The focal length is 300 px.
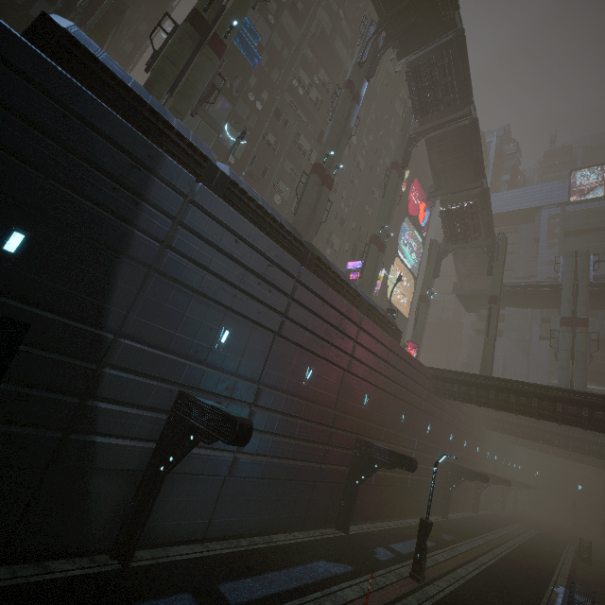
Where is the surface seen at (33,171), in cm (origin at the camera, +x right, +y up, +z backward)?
(-681, 332, -766)

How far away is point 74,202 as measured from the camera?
8.26m

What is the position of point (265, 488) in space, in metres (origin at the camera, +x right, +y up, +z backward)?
(-1.67, -8.31, -13.53)

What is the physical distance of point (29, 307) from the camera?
7672mm

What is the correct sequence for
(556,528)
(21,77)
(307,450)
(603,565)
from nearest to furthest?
(21,77) < (307,450) < (603,565) < (556,528)

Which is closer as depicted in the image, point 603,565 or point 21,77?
point 21,77

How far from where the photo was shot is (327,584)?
11.2 meters

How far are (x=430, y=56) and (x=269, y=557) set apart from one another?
127ft

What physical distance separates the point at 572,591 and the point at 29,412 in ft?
83.2

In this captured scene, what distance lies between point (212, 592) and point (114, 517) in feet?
12.0

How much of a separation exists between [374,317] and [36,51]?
19.1 meters

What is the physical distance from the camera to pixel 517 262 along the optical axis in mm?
53688

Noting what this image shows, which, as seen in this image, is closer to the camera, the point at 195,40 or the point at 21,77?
the point at 21,77

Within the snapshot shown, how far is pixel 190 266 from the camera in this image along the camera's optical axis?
10.7 meters

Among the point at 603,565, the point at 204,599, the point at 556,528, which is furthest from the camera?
the point at 556,528

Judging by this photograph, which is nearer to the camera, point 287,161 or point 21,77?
point 21,77

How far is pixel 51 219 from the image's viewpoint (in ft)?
26.5

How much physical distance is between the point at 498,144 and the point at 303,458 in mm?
95186

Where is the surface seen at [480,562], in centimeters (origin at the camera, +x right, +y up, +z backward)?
(1139, -1664, -1933)

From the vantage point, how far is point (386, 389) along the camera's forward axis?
21.0 m

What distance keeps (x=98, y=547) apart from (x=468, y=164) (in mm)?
38933

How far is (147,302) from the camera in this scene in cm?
986

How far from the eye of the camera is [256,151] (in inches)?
1049
